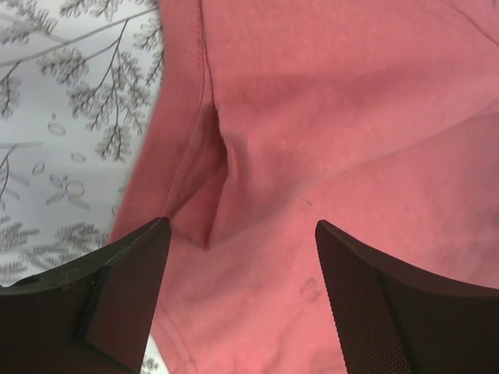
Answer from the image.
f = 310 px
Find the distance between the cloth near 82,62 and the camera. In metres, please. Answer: 0.131
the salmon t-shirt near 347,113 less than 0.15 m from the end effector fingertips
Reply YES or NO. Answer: YES
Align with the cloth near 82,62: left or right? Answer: left
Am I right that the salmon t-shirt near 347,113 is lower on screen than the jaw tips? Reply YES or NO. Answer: NO
